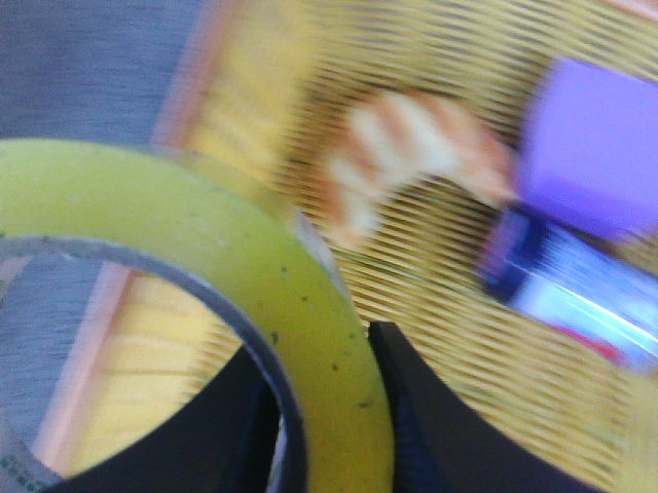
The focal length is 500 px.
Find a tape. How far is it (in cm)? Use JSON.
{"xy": [87, 200], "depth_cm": 7.2}
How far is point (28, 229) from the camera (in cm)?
7.1
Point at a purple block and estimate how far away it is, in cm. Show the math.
Pixel: (588, 168)
Opposite edges: (585, 231), (600, 68)
Apparent size = √((600 - 585)² + (231 - 68)²) = 164 px
Actual size ≈ 8.0 cm
Depth = focal length · actual size / apparent size = 500 · 8.0 / 164 = 24.4 cm
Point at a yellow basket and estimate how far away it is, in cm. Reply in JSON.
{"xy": [286, 64], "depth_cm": 27.2}
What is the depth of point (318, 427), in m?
0.080
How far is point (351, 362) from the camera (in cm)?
8.0
